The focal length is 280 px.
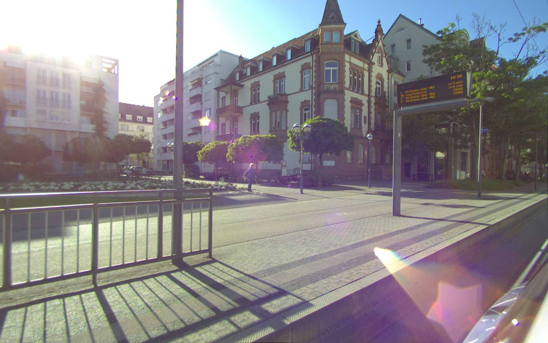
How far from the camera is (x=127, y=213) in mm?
9044

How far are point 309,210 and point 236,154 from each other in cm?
1846

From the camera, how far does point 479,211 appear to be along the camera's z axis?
791cm

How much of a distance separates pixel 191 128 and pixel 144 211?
4586 centimetres

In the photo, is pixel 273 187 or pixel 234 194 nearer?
pixel 234 194

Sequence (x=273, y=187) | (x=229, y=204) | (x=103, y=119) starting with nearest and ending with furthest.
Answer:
(x=229, y=204) < (x=273, y=187) < (x=103, y=119)

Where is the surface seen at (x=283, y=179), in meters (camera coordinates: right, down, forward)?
(1.09, 0.89, 23.90)

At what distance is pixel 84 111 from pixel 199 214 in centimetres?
4480

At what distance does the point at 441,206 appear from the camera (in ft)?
31.1

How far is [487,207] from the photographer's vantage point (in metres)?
8.89

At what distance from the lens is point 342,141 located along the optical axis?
65.4ft

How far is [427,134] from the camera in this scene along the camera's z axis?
30.8m

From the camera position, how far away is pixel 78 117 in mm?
42923

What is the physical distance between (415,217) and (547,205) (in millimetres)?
8068

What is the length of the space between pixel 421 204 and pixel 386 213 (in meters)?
2.90

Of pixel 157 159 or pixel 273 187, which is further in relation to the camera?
pixel 157 159

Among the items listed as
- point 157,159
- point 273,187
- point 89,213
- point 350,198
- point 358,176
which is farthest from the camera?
point 157,159

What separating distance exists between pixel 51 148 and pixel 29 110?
5580 mm

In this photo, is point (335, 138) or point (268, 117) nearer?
point (335, 138)

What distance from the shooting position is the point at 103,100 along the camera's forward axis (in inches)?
1794

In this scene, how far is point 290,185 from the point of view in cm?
2210

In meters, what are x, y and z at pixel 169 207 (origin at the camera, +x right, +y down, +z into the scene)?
(-3.63, 1.37, 10.16)

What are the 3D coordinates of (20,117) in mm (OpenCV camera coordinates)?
(-34234, -6611, 38753)
